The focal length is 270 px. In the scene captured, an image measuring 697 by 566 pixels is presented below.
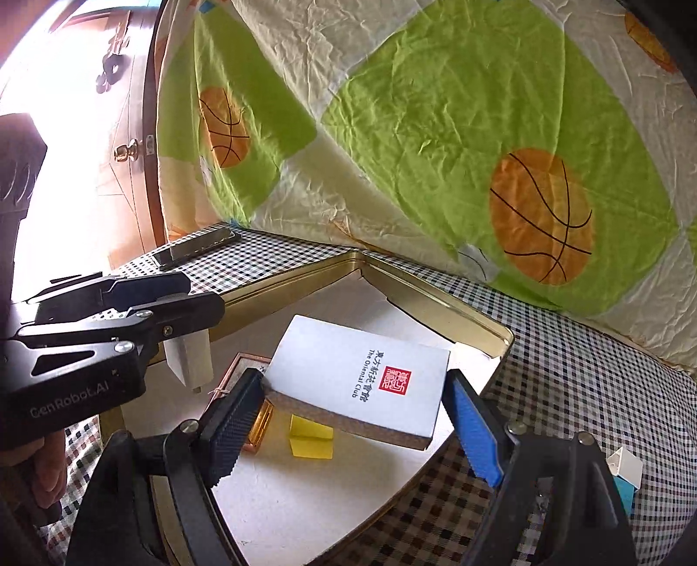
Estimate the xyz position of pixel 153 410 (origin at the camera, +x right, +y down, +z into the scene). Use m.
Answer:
(-0.148, 0.083, 0.148)

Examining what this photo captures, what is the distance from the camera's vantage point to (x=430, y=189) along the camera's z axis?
29.9cm

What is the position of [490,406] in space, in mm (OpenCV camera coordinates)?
(49, 38, 81)

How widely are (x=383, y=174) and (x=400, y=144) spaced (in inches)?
1.92

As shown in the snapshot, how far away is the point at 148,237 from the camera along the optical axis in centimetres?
58.3

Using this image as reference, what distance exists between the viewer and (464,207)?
0.944 ft

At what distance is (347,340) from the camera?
11.7 cm

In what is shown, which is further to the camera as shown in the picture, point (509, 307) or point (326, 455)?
point (509, 307)

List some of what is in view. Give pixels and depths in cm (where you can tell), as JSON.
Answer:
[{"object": "red seal", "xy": [394, 379], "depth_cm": 10.2}, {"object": "copper-coloured case", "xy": [261, 427]}, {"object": "tray", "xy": [436, 305], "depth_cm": 25.1}, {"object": "yellow block", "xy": [312, 442], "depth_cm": 13.3}]

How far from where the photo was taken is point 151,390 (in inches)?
6.33

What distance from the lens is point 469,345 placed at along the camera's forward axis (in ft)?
0.763

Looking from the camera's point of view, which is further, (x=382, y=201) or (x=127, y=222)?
(x=127, y=222)

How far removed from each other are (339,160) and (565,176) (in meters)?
0.298

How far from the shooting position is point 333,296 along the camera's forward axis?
11.14 inches

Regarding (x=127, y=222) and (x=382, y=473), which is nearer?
(x=382, y=473)

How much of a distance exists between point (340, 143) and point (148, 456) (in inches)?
14.91

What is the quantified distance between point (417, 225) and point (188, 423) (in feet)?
1.122

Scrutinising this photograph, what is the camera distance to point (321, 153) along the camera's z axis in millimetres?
348
